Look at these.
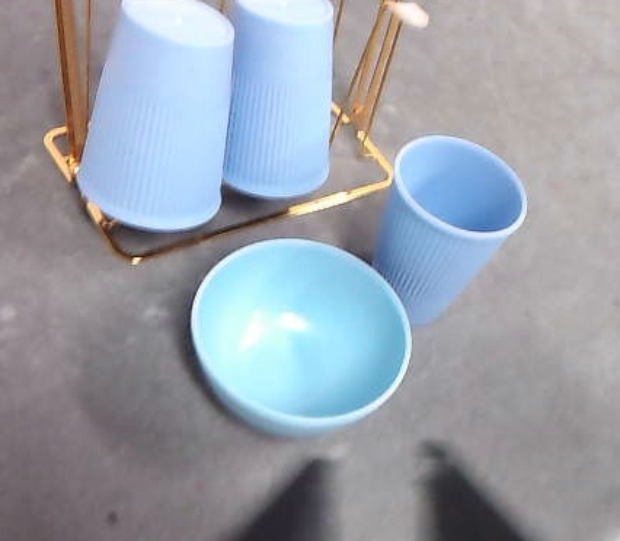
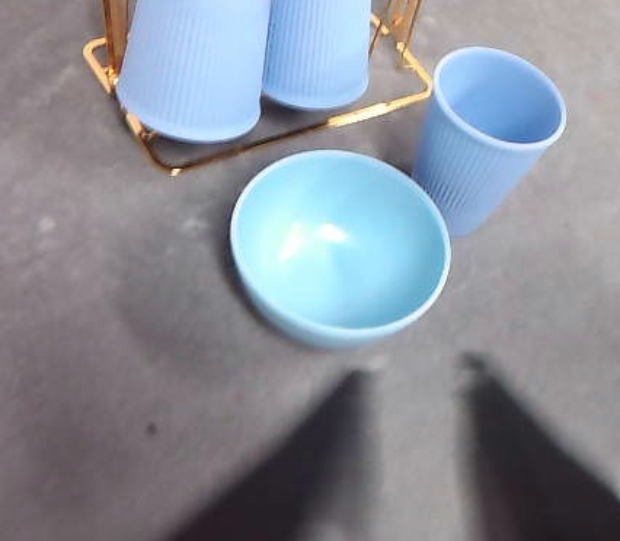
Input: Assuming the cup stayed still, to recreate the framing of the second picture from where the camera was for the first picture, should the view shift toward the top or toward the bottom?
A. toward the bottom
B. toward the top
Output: A. toward the bottom
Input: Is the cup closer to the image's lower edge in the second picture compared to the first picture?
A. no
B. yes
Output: A. no
